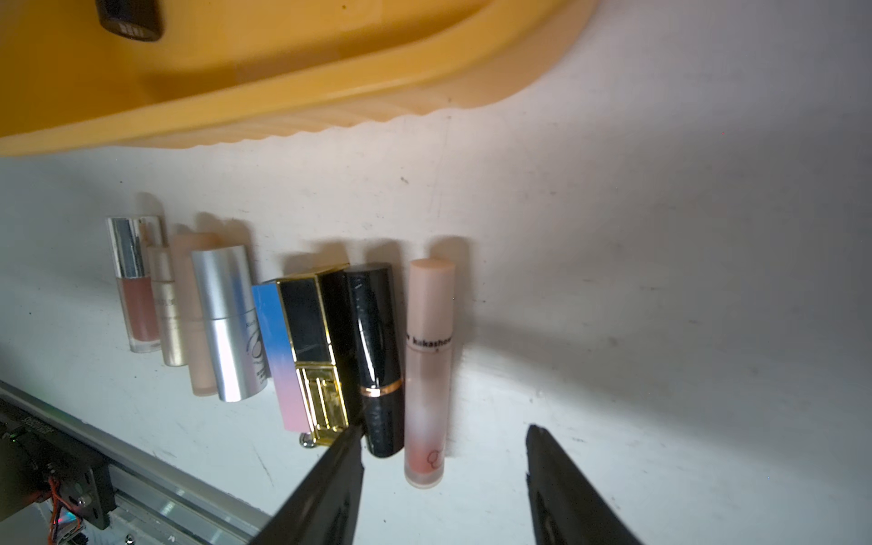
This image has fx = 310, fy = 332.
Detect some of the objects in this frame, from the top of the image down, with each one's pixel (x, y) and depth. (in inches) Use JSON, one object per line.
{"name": "pink lip gloss tube", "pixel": [130, 236], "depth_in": 6.6}
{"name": "silver lipstick tube", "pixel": [222, 275], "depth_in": 5.8}
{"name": "black and gold lipstick", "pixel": [369, 287], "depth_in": 4.8}
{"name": "black and gold lipstick", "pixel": [315, 302], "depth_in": 5.0}
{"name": "beige lipstick tube", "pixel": [195, 347], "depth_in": 6.5}
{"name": "pink lip gloss tube", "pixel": [428, 351], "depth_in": 4.6}

